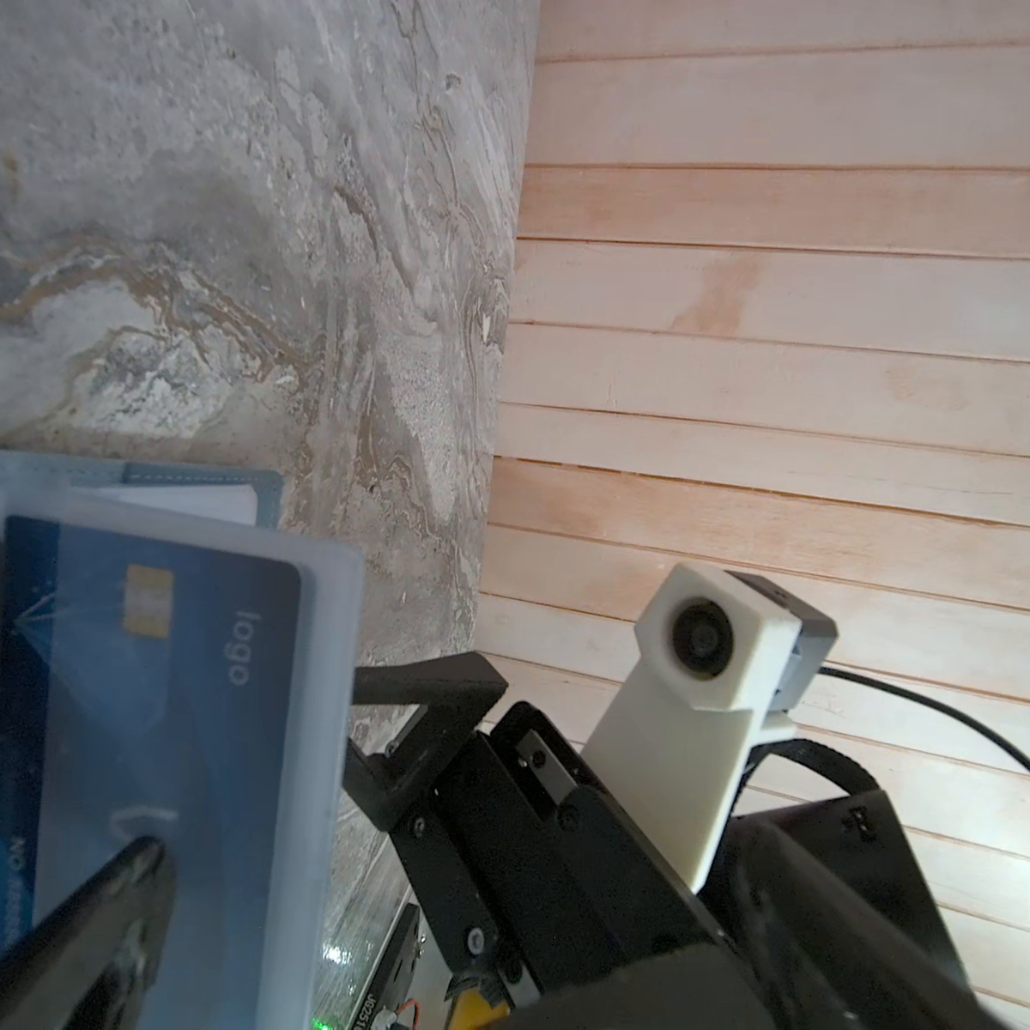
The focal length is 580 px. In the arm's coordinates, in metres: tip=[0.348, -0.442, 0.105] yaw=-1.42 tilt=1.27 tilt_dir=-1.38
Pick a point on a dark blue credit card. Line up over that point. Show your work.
Dark blue credit card: at (154, 696)
Spot straight below the gripper: (331, 833)
Error right in the picture ≈ -0.001 m
Error up in the picture ≈ 0.021 m
Picture right, in the arm's axes = (cos(yaw), sin(yaw)) = (cos(-1.42), sin(-1.42)) = (0.150, -0.989)
Picture up, in the arm's axes = (-sin(yaw), cos(yaw)) = (0.989, 0.150)
Move = error right · picture right + error up · picture up = -0.001 · (0.150, -0.989) + 0.021 · (0.989, 0.150) = (0.021, 0.004) m
Goal = tip + move = (0.348, -0.442) + (0.021, 0.004) = (0.369, -0.438) m
Distance to move = √(0.021² + 0.004²) = 0.021 m
Lined up already (within 0.02 m)? 0.021 ≥ 0.02, so no
